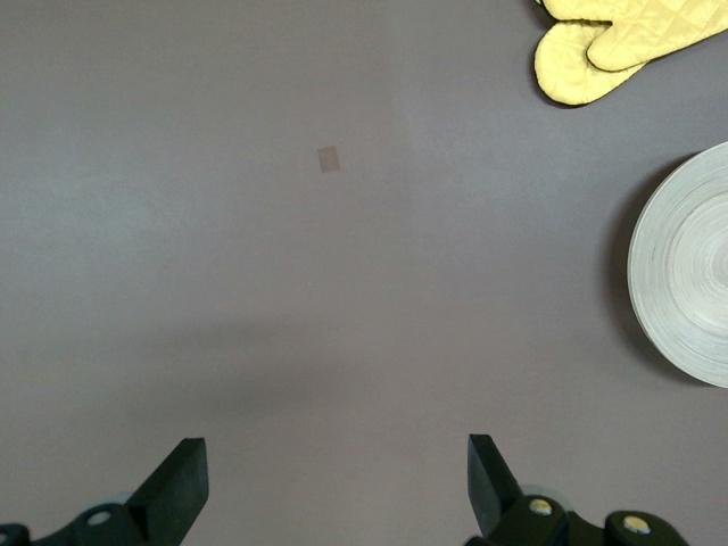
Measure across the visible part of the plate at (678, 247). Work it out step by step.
Real size ≈ 23.3 cm
Edge pixels: (677, 170), (677, 366)
Size in the image = 366 - 170 = 196 px
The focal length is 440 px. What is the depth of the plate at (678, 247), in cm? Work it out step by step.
Depth = focal length * real size / size in the image = 440 * 23.3 / 196 = 52.3 cm
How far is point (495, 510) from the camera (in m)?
0.116
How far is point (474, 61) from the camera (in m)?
0.534
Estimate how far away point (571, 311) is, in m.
0.560
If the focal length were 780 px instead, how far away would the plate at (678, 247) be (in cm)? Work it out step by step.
Depth = focal length * real size / size in the image = 780 * 23.3 / 196 = 92.7 cm
